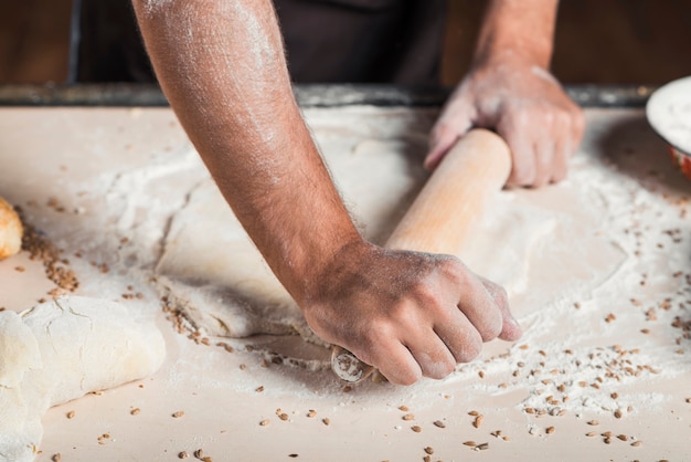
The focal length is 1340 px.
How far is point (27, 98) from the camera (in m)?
1.129
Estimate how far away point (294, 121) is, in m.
0.844
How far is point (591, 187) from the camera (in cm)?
105.8
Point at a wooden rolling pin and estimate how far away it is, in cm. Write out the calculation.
Position in the image: (444, 212)
Opposite edges: (338, 376), (497, 135)
Span in pixels = sqrt((497 - 338)**2 + (376 - 135)**2) = 289 px
Actual span ~ 20.4 cm
Depth = focal length * actual span / span in pixels = 1340 * 20.4 / 289 = 94.6 cm
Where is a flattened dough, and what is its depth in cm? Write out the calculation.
Position in the image: (379, 200)
Opposite edges: (163, 250), (604, 210)
Span in pixels = sqrt((604 - 163)**2 + (250 - 210)**2) = 443 px
Actual span ~ 32.2 cm
Depth = focal length * actual span / span in pixels = 1340 * 32.2 / 443 = 97.4 cm
